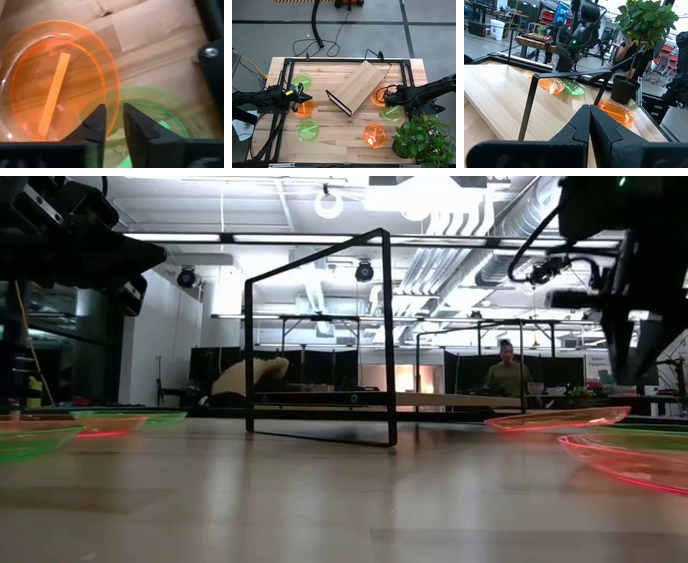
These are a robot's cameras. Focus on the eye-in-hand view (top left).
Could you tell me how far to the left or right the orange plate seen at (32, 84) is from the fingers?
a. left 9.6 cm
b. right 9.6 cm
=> a
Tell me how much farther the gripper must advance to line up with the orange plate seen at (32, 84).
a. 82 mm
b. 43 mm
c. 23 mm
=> a
